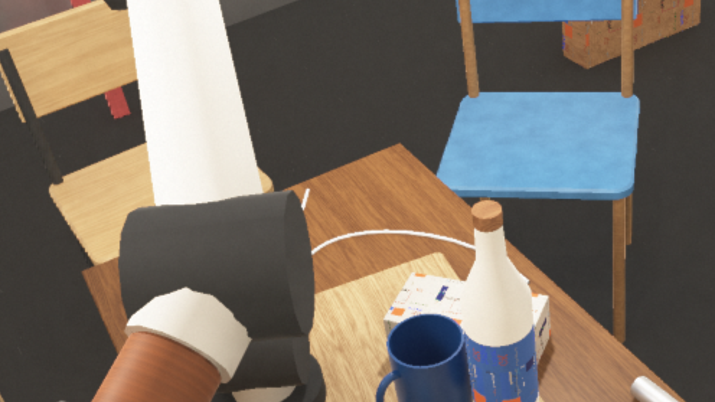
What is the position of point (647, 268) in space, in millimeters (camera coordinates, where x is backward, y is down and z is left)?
(-2529, 178, -762)

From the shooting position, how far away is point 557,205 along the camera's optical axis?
2813mm

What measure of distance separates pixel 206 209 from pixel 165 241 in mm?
37

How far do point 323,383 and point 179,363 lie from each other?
55.3cm

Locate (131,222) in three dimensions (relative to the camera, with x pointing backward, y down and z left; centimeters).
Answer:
(-70.1, 1.6, 15.8)

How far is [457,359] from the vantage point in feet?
3.56

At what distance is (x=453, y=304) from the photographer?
3.955 feet

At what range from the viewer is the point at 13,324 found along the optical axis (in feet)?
9.11

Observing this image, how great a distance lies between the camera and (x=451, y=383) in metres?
1.09

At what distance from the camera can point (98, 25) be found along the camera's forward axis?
2337mm

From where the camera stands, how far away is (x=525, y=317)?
100.8 centimetres

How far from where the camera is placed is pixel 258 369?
1.11 m
